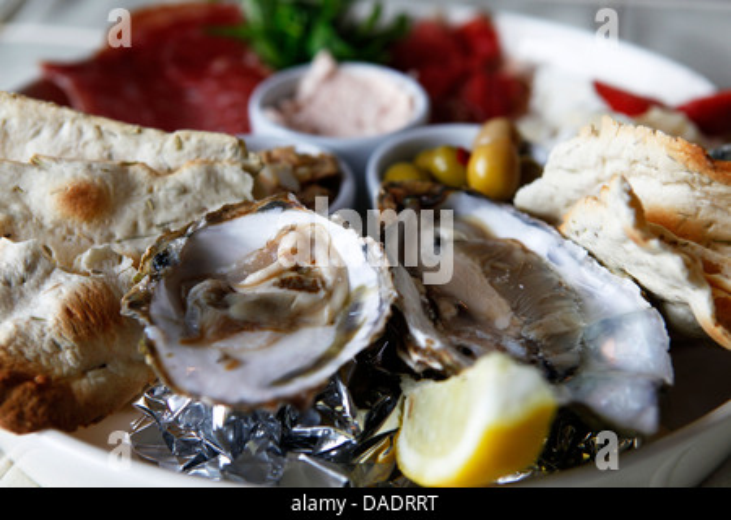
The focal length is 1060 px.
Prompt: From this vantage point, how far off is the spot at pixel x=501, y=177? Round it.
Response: 40 centimetres

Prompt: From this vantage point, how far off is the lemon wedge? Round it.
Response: 26 centimetres

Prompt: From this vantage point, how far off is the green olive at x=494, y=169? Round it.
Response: 40 centimetres

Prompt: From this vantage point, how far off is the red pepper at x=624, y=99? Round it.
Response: 48 centimetres

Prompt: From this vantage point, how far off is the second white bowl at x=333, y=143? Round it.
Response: 45 centimetres

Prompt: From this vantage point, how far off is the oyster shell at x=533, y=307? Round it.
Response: 32 centimetres

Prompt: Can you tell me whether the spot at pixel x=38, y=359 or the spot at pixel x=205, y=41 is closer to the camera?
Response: the spot at pixel x=38, y=359

